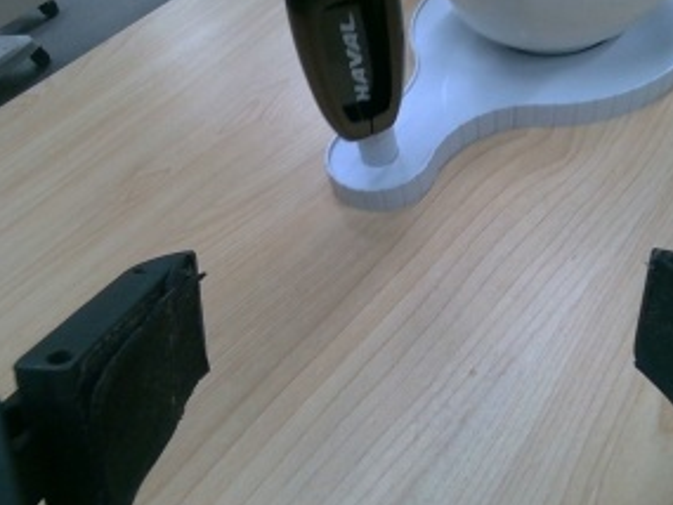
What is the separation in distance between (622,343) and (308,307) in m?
0.13

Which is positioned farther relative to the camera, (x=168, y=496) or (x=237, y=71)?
(x=237, y=71)

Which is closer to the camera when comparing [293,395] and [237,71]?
[293,395]

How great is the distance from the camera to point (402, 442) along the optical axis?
0.633ft

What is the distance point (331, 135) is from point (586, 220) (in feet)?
0.49

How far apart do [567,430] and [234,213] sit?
0.19m

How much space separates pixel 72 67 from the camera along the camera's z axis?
0.42m

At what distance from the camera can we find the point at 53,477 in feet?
0.22

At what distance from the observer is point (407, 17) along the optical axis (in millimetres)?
360

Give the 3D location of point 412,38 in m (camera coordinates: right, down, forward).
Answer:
(0.048, -0.135, 0.319)

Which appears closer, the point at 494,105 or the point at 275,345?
the point at 275,345

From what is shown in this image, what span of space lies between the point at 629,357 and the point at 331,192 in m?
0.16

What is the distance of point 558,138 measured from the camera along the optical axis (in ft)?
0.86

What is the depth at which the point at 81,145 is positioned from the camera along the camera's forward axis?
1.159 feet

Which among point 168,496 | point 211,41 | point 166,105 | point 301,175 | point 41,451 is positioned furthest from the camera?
point 211,41

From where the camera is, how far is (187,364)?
0.09 metres

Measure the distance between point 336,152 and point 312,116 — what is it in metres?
0.05

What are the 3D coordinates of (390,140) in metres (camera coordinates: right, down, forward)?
(0.027, -0.056, 0.252)

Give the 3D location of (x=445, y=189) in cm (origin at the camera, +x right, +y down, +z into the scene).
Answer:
(5.6, -3.2, 25.9)

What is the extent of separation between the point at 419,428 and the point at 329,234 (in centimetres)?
10.6

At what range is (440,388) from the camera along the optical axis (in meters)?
0.20

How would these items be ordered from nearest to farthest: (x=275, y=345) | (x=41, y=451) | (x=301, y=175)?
(x=41, y=451)
(x=275, y=345)
(x=301, y=175)

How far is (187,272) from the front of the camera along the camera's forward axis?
91 millimetres
